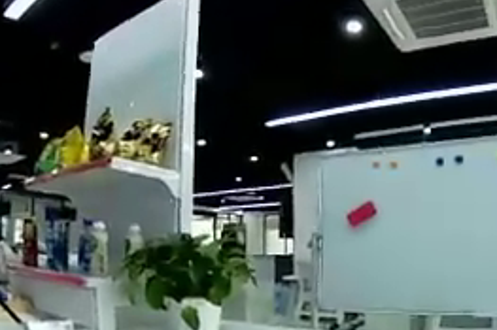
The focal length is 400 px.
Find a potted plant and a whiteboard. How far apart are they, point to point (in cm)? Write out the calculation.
Potted plant: at (188, 274), depth: about 97.6 cm
Whiteboard: at (460, 236), depth: about 117.5 cm
Offset across the image: about 86.3 cm
Depth offset = 117.5 - 97.6 = 19.9 cm
Total distance = sqrt(offset across the image^2 + depth offset^2) = sqrt(86.3^2 + 19.9^2) = 88.6 cm
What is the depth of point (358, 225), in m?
1.396
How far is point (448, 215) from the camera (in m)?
1.204
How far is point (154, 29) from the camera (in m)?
1.594
